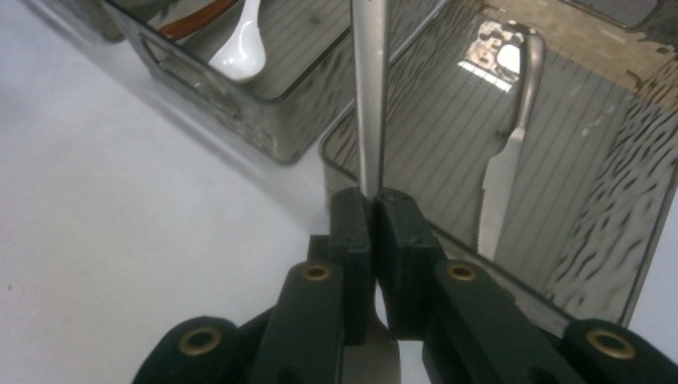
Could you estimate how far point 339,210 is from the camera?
8.6 centimetres

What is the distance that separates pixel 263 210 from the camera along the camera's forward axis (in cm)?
24.0

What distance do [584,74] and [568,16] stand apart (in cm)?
5.0

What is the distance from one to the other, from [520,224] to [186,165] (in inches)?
9.44

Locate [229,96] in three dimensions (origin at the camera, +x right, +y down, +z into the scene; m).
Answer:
(-0.064, -0.056, 0.203)

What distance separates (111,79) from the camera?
0.280m

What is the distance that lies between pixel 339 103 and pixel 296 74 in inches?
2.10

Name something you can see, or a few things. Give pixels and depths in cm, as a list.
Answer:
- knife (504, 184): 24.6 cm
- white spoon (240, 44): 27.6 cm

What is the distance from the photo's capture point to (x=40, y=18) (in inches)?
11.93

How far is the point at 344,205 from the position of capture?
0.288ft

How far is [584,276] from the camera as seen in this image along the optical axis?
192 millimetres

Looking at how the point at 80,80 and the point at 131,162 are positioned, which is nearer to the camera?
the point at 131,162

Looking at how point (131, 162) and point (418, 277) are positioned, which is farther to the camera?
point (131, 162)

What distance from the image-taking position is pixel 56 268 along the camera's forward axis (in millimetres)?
222

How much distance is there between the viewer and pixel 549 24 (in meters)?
0.302

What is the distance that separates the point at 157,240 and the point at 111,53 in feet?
0.577

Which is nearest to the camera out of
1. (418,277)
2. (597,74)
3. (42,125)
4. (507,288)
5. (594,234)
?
(418,277)

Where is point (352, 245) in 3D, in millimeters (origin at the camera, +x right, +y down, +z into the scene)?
(3, 11, 72)
